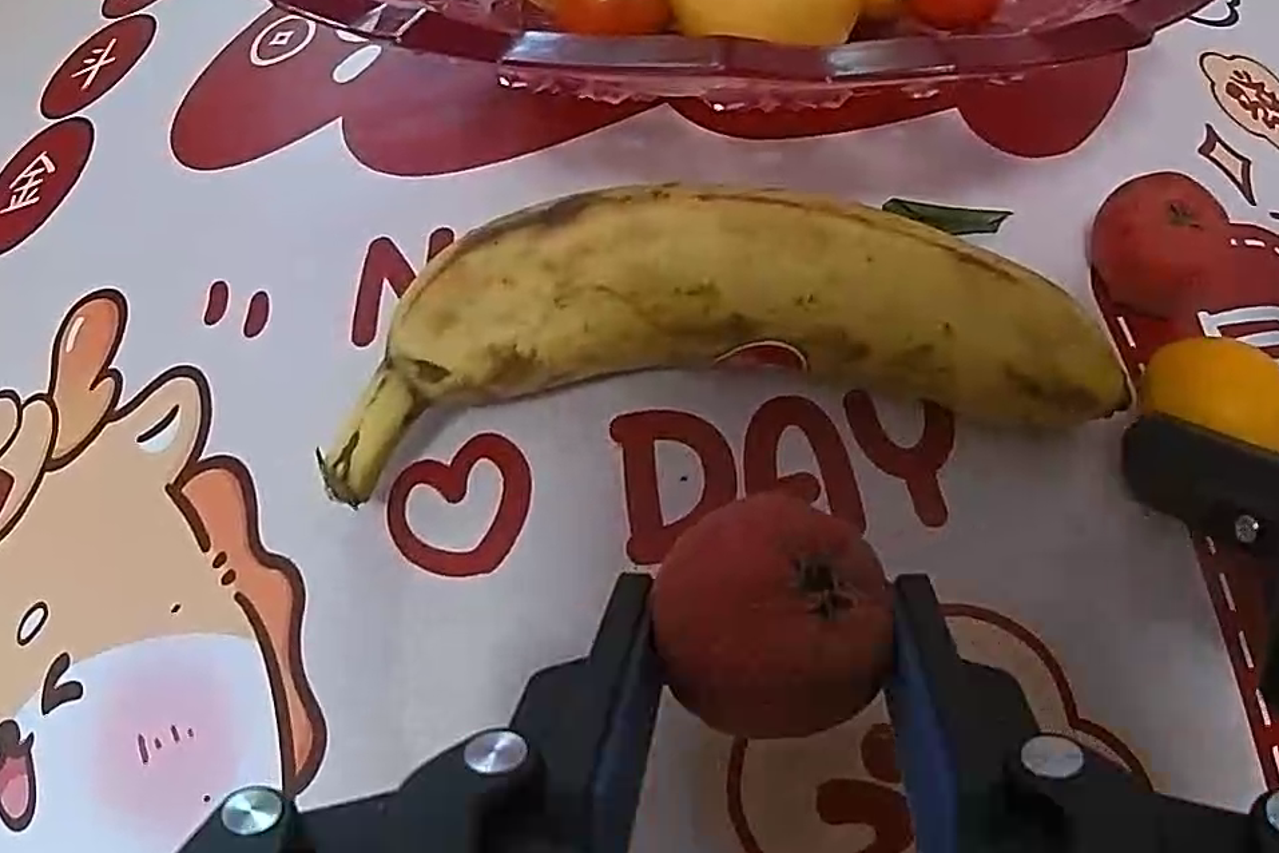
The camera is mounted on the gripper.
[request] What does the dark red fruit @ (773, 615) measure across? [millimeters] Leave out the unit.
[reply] 32
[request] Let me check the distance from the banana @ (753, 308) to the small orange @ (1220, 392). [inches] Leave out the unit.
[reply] 3.8
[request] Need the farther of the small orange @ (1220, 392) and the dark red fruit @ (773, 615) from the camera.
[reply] small orange
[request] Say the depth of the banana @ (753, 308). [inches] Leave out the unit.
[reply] 5.8
